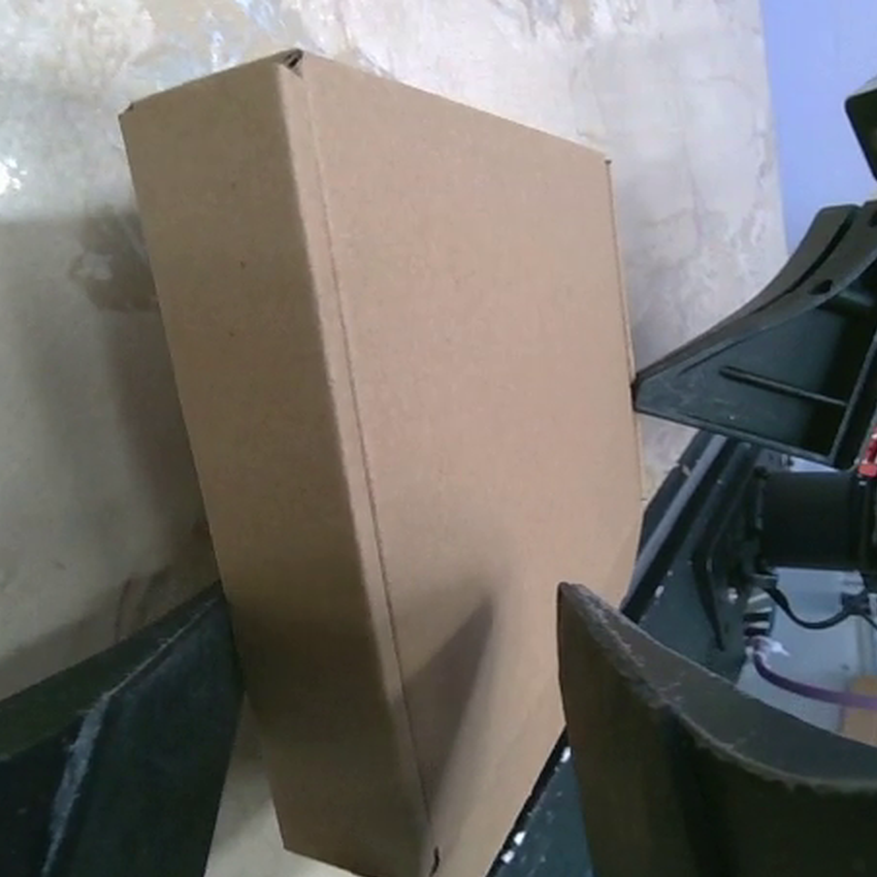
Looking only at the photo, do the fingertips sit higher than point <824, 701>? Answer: yes
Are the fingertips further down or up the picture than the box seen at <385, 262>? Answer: down
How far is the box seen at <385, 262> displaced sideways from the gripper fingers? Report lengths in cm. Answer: 0.1 cm to the left
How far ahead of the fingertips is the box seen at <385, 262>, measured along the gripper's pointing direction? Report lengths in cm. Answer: about 2.6 cm
